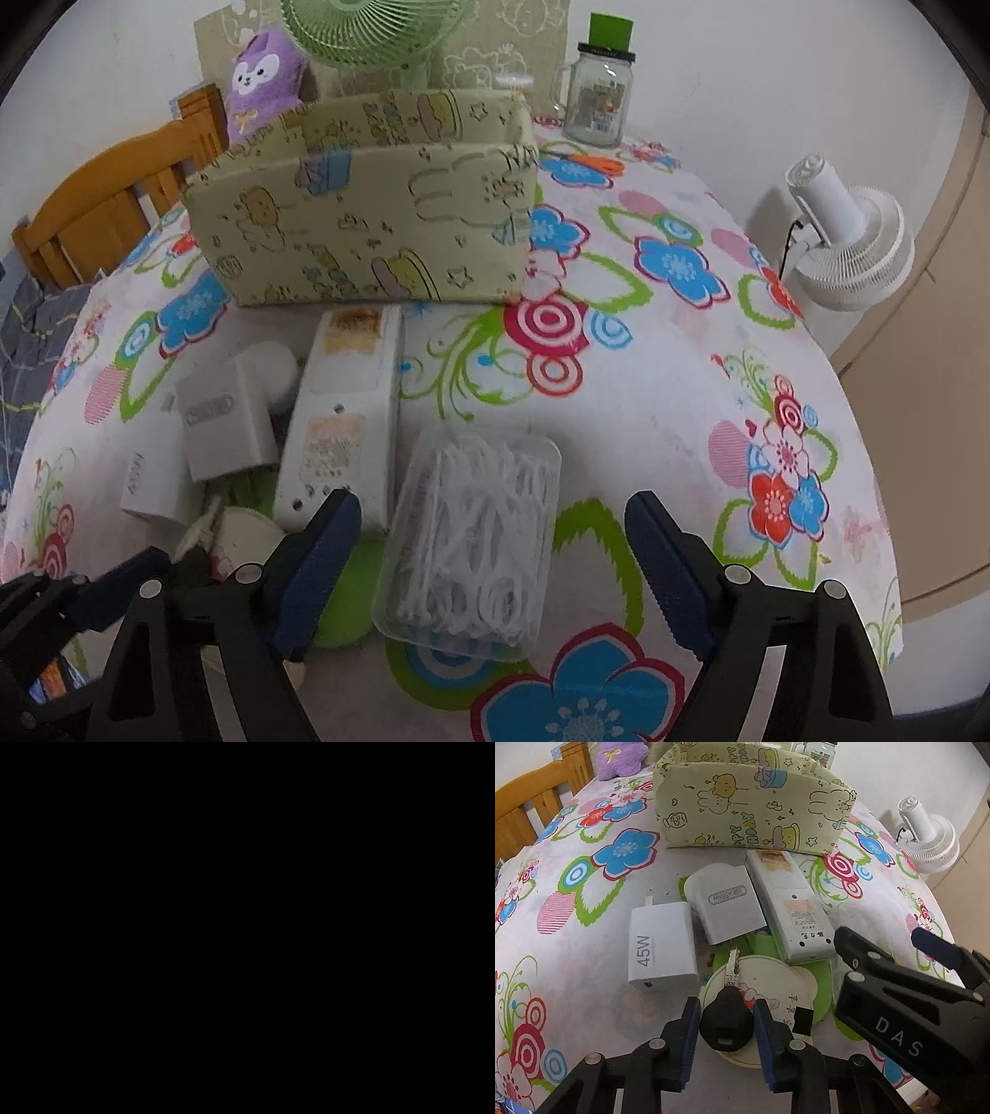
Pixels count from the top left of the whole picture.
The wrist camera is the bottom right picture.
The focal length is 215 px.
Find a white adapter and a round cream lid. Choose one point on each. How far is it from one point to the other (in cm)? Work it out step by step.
White adapter: pixel (726, 903), depth: about 13.9 cm
Round cream lid: pixel (778, 983), depth: about 13.7 cm
Offset across the image: about 6.3 cm
Depth offset = 13.9 - 13.7 = 0.2 cm
Distance = sqrt(offset across the image^2 + depth offset^2) = sqrt(6.3^2 + 0.2^2) = 6.3 cm
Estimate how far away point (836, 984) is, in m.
0.150
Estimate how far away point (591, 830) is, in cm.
23.4
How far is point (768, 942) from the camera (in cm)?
16.1
